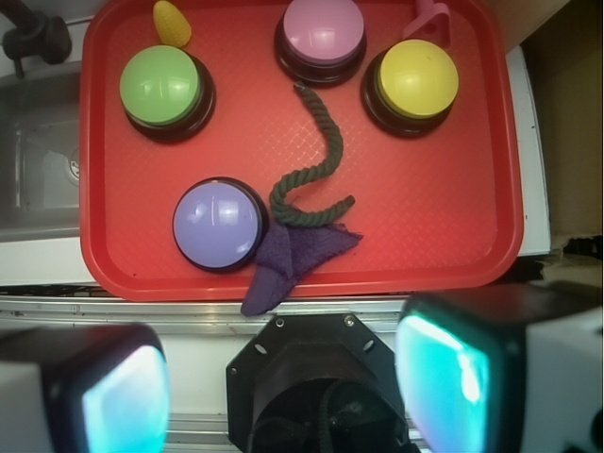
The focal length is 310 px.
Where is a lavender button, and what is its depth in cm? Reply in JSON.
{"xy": [216, 222], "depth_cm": 25.3}
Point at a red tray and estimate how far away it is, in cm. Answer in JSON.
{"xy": [425, 207], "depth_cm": 29.0}
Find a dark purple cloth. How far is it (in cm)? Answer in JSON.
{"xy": [292, 255], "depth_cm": 26.4}
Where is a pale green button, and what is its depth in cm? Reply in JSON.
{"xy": [159, 86], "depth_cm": 25.2}
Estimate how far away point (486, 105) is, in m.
0.297
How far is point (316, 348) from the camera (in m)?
0.243
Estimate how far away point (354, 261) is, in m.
0.286
